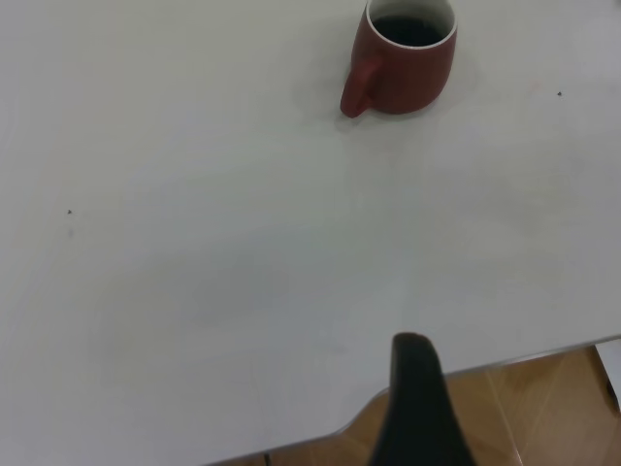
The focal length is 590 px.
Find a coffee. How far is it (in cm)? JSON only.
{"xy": [410, 31], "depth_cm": 56.3}
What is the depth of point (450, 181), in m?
0.546
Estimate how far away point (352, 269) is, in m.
0.509
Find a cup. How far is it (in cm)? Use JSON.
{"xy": [398, 77], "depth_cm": 51.9}
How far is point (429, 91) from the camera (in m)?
0.546
